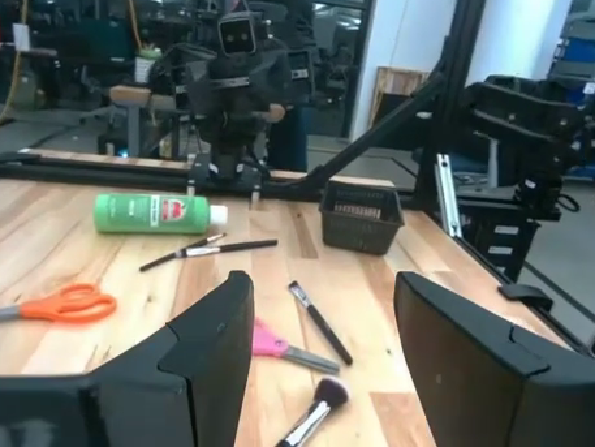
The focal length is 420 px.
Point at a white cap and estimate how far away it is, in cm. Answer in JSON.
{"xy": [219, 213], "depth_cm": 56.2}
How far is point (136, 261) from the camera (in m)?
0.477
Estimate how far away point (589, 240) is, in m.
3.027
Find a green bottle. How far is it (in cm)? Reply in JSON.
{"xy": [126, 213], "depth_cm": 51.7}
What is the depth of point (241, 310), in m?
0.085
